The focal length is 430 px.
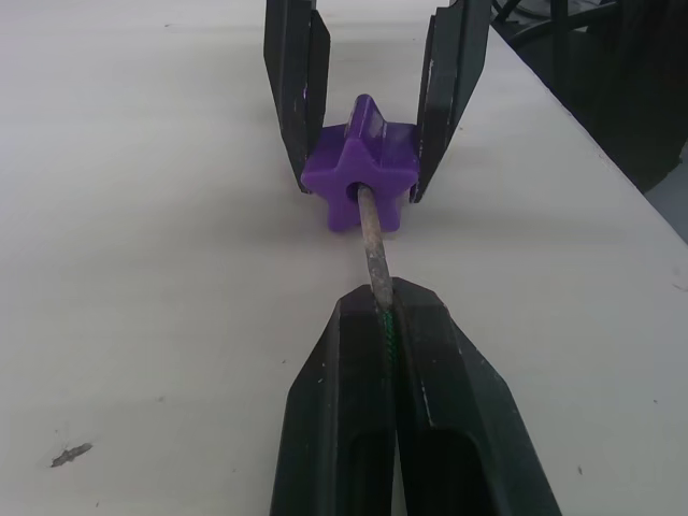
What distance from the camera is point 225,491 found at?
0.270ft

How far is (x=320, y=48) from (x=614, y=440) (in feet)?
0.40

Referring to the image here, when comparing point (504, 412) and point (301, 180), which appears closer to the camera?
point (504, 412)

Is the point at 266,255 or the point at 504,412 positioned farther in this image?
the point at 266,255

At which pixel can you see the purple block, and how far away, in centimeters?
[360,178], 11.5 centimeters

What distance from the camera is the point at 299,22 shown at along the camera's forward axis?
11.1 centimetres

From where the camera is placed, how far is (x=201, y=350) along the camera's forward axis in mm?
103

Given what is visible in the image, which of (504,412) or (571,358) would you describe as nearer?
(504,412)

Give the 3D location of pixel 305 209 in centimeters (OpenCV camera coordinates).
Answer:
(-1.2, -1.5, 13.6)

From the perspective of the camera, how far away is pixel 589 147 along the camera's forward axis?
0.16 meters

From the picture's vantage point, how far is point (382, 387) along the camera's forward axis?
0.06 meters

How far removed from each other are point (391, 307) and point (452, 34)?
72mm

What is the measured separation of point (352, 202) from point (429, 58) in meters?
0.04

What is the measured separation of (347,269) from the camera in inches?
4.63

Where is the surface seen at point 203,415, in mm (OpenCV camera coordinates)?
(-31, 35, 93)

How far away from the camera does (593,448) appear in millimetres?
86

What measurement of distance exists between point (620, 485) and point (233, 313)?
0.09 meters

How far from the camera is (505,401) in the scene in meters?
0.06
